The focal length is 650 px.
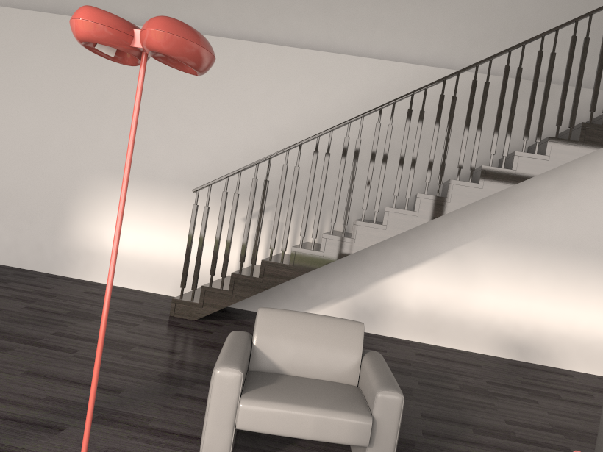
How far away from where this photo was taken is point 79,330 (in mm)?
5463

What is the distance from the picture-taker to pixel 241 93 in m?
7.37

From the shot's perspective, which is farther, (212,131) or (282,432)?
(212,131)

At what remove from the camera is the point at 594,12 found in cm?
582

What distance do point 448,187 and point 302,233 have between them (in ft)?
4.78

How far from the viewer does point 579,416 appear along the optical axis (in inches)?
203

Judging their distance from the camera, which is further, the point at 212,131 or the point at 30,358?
the point at 212,131

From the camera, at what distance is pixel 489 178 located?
6014mm

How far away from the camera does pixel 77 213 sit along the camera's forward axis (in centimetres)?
770

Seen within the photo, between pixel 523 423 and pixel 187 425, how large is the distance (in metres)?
2.52

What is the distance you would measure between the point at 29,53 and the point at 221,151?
8.49ft

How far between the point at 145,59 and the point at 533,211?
19.5 ft

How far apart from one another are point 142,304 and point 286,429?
161 inches

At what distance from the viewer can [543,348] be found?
22.7ft

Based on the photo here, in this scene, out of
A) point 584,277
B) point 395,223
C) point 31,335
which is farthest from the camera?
point 584,277

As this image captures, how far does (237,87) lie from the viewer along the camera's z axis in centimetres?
737

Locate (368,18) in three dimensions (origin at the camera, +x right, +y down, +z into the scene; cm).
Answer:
(84, -260, 811)

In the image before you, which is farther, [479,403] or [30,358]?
[479,403]

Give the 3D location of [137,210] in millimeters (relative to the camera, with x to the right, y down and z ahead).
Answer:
(-1880, -179, 7593)

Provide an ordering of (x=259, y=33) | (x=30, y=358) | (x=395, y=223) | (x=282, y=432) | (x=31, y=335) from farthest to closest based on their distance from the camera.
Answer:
(x=259, y=33) > (x=395, y=223) > (x=31, y=335) > (x=30, y=358) > (x=282, y=432)

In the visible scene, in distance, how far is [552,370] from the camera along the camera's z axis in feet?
22.1

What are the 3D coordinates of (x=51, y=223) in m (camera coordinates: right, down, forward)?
(-2.91, -0.03, 7.76)

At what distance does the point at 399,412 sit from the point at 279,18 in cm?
628
